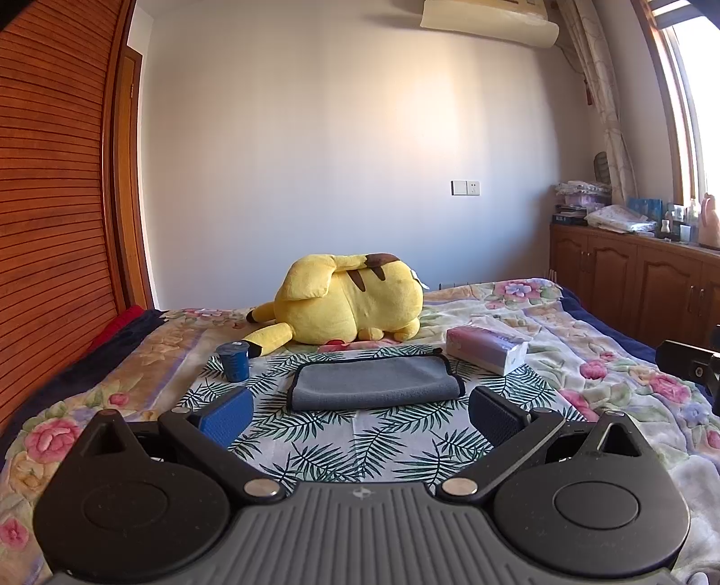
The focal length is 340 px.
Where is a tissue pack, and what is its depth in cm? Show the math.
Pixel: (486, 349)
Edge pixels: (479, 367), (490, 330)
Apparent size = sqrt((490 - 479)^2 + (367 - 330)^2) = 39 px
Real size: about 7.6 cm
Depth = focal length * real size / apparent size = 340 * 7.6 / 39 = 66.3 cm
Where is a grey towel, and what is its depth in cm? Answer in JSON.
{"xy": [376, 383], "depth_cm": 58.3}
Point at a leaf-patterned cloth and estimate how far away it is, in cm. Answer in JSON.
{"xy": [342, 446], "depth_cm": 43.0}
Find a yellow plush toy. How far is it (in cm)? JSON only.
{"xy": [347, 304], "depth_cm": 82.5}
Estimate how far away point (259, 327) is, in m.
0.949
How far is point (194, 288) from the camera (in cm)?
182.4
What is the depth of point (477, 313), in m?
0.981
